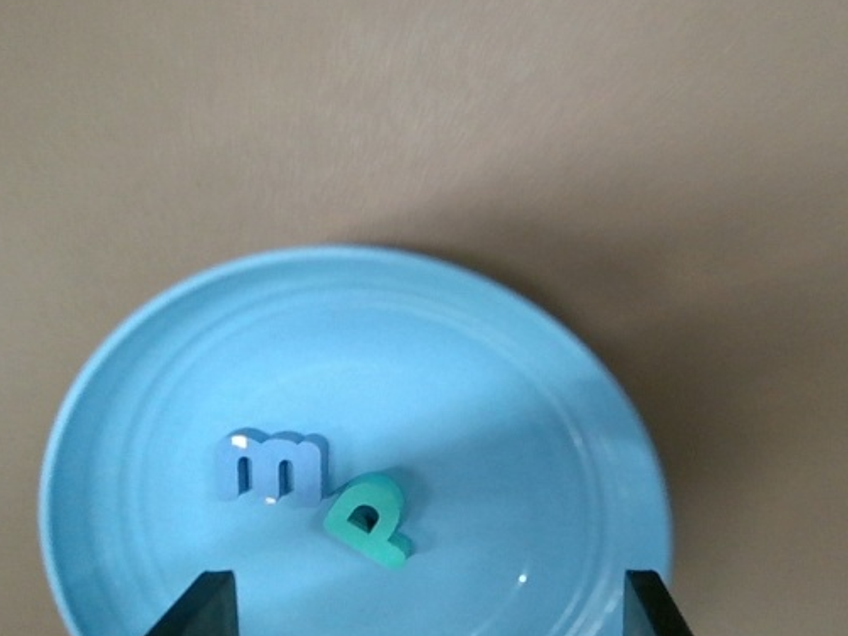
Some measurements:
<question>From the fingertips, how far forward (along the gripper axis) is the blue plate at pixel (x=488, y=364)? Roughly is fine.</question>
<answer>0.04m.</answer>
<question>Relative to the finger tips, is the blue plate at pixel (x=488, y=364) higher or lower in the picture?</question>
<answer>Higher.</answer>
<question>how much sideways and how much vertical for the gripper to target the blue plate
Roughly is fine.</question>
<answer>0.01m to the right; 0.05m up.</answer>
